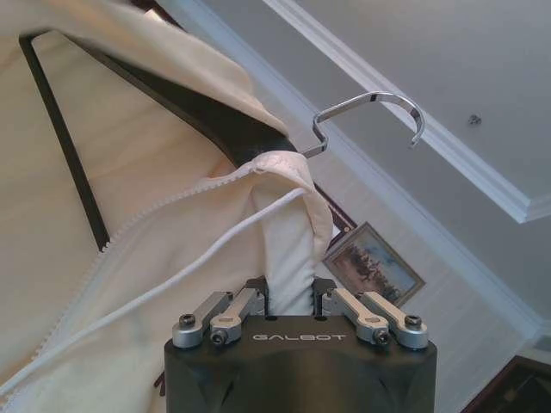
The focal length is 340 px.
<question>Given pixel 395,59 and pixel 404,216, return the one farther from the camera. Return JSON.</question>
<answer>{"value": "pixel 404,216"}</answer>
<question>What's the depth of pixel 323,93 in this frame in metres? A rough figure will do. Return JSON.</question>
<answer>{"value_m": 3.3}</answer>
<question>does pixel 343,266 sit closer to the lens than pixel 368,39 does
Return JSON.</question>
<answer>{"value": false}</answer>
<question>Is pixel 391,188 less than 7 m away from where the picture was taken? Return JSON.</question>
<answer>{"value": true}</answer>
